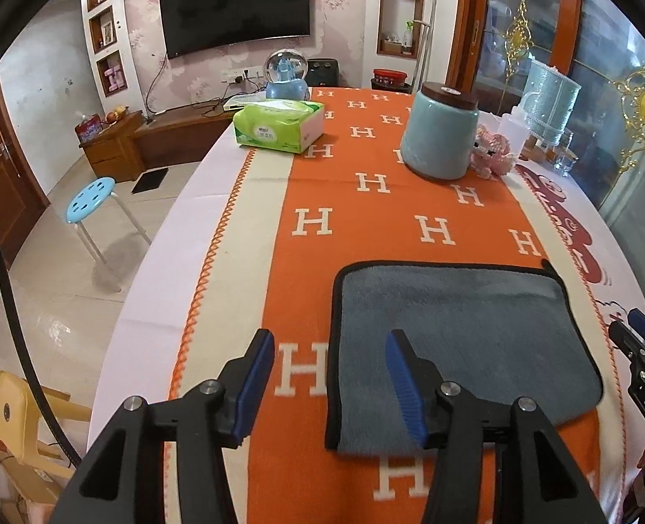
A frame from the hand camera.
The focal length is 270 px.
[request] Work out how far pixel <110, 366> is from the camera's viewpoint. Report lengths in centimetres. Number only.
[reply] 20.0
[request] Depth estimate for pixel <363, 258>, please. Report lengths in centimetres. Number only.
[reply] 28.6
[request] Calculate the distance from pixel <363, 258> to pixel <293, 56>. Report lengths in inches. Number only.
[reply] 19.2
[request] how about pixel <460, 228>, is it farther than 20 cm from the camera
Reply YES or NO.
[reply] YES
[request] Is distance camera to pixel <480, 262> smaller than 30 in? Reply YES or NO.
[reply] YES
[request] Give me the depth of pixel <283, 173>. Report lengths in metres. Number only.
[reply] 0.386
